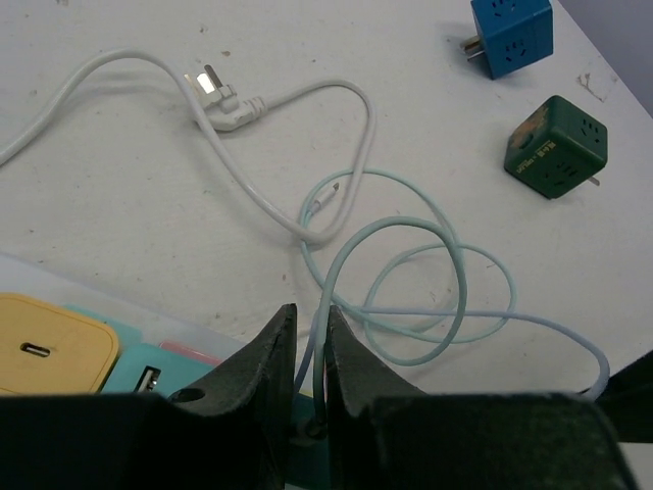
Reading across the image the way English is read, which one comes later, the white plug seen at column 228, row 114 or the dark green cube adapter?
the dark green cube adapter
Assuming x increases rightward, does the blue plug seen at column 513, row 28 have a larger x-coordinate than the image's centre pixel?
yes
Suppose a pointer is wrongly resting on the white plug seen at column 228, row 114 instead of the dark green cube adapter. To fix it, should it slide left or right in the picture?
right
From the viewpoint of someone looking out from the camera, is the blue plug seen at column 513, row 28 on their right or left?
right
